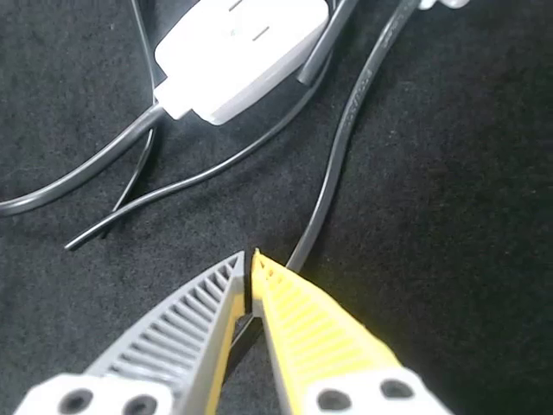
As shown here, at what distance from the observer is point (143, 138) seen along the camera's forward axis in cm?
14.0

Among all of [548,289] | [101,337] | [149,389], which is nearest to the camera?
[149,389]

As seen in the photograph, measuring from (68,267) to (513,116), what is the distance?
6.22 inches

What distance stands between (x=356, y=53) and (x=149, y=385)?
0.368ft

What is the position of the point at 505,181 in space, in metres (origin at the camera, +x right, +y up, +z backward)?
(0.073, 0.006, -0.120)

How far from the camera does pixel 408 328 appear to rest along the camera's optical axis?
0.124m

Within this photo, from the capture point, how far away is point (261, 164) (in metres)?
0.133

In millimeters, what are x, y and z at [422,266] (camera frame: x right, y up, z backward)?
(48, -20, -124)

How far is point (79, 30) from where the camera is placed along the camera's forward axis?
0.483 ft

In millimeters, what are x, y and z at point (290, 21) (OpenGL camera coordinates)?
(7, 53, -114)

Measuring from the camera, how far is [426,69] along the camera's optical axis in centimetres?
12.5

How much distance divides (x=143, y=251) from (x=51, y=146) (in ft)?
0.175

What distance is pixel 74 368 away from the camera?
142 mm

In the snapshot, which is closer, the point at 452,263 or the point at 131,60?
the point at 452,263

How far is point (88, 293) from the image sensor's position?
14.3 centimetres

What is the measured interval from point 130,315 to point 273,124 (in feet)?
0.274

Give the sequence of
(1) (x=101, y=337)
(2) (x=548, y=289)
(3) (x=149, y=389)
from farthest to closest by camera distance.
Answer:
1. (1) (x=101, y=337)
2. (2) (x=548, y=289)
3. (3) (x=149, y=389)

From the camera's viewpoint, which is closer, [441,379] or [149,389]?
[149,389]

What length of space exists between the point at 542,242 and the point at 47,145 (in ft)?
0.560

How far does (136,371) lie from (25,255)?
9.4cm

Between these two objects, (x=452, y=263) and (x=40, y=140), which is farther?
(x=40, y=140)

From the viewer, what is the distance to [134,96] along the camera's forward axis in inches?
5.59

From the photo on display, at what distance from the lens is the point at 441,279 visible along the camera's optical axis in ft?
0.402
